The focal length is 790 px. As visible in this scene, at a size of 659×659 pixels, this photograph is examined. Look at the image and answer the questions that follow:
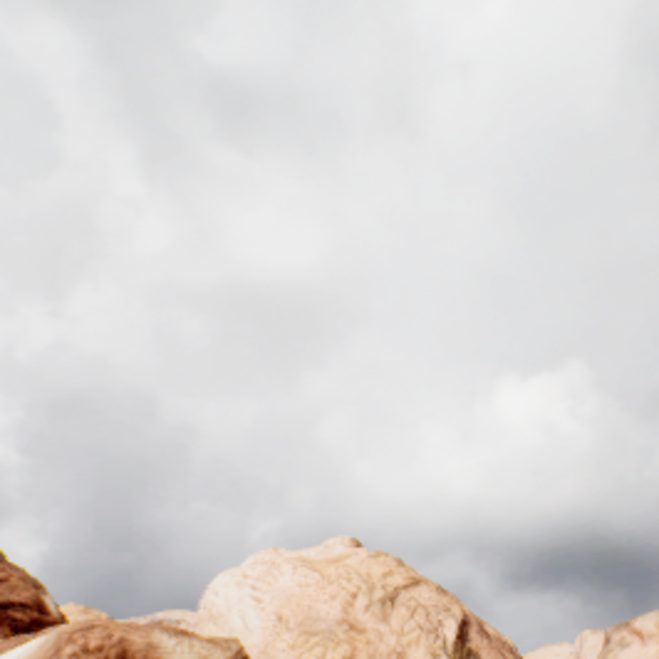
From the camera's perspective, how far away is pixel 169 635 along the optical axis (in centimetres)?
2390

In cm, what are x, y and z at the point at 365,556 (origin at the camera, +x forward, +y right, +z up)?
(3324, 175, -985)

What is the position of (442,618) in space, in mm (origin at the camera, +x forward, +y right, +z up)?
(30357, 4617, -11683)

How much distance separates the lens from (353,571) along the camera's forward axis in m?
32.5

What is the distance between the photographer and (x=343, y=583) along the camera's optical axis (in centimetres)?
3215

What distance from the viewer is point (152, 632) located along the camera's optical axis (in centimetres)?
2382

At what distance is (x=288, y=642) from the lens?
3127 cm

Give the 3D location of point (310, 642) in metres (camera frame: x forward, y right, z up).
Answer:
(30.86, -0.51, -12.52)

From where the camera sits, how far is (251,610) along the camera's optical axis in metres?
33.7

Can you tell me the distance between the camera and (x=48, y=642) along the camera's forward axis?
2322 cm

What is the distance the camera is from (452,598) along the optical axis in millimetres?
32735
